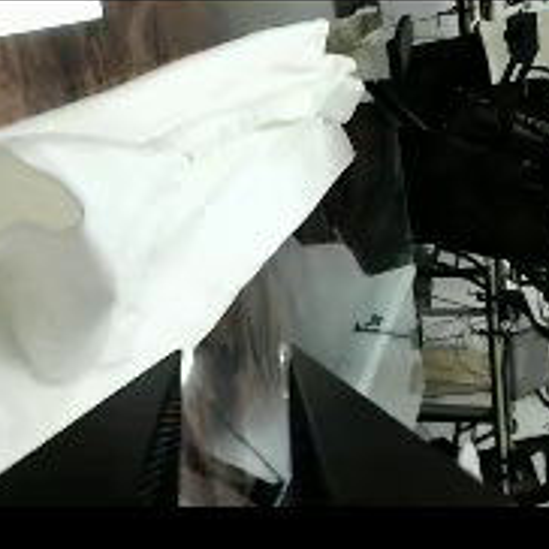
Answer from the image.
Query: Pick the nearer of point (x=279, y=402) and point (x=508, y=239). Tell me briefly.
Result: Point (x=279, y=402), I think.
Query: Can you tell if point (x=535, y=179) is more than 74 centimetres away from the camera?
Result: yes
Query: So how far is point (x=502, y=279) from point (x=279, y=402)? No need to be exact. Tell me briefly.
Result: Estimated: 225 centimetres.
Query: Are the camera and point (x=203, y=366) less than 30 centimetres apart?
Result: no
